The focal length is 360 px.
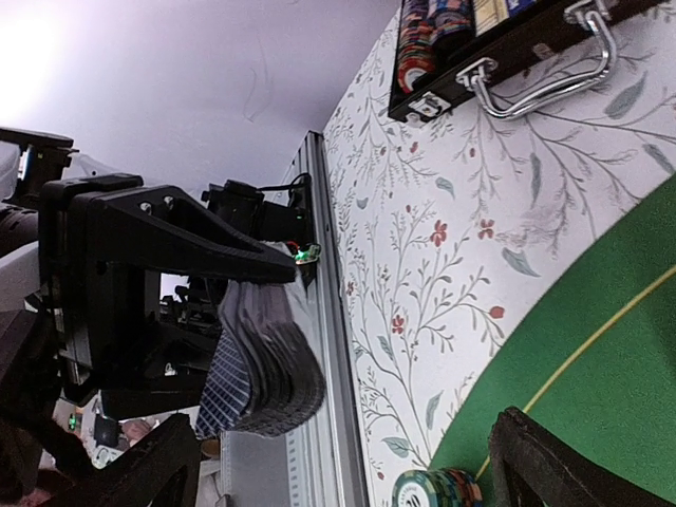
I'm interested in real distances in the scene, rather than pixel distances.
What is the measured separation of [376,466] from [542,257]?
0.197 meters

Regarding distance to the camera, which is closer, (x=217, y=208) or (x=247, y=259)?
(x=247, y=259)

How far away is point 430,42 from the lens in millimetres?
250

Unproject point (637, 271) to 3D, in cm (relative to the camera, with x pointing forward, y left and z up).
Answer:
(12.0, -13.0, -0.9)

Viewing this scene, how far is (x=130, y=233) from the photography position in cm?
10.8

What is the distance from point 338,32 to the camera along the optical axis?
1.626ft

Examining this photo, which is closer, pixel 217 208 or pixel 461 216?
pixel 461 216

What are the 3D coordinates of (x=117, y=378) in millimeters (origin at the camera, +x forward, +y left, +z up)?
(124, 93, -53)

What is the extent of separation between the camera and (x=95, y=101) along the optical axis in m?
0.527

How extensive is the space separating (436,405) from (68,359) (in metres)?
0.209

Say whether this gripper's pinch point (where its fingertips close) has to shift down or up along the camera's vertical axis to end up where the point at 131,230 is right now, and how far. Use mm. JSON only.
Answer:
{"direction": "up", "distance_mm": 59}

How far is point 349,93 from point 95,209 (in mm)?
467

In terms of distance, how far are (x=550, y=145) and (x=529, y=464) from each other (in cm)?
17.4

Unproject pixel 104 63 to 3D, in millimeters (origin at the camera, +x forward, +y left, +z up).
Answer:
(475, 411, 327)

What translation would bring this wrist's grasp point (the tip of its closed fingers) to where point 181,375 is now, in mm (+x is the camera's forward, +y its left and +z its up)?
(41, 68, 0)

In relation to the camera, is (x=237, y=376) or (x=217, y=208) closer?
(x=237, y=376)

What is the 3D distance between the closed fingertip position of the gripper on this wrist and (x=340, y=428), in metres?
0.247

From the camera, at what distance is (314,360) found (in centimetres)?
10.7

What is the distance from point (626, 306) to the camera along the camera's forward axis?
121 mm

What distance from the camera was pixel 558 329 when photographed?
5.96 inches

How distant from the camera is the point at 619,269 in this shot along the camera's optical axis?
128 mm

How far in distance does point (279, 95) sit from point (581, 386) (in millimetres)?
599

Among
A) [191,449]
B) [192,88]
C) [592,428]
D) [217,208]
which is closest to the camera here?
[191,449]

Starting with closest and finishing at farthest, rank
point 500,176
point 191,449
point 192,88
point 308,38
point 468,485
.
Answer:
point 191,449
point 468,485
point 500,176
point 308,38
point 192,88

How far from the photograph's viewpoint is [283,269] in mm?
130

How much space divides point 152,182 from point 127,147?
104 mm

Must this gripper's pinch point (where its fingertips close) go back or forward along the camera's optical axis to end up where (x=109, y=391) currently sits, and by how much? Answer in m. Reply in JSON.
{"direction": "forward", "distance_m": 0.025}
